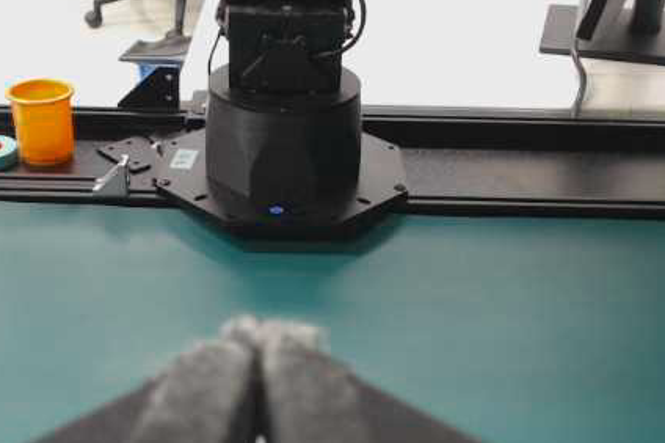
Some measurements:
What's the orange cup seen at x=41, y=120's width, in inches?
My estimate is 2.0 in.

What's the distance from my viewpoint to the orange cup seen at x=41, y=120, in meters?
About 0.878 m from the camera.

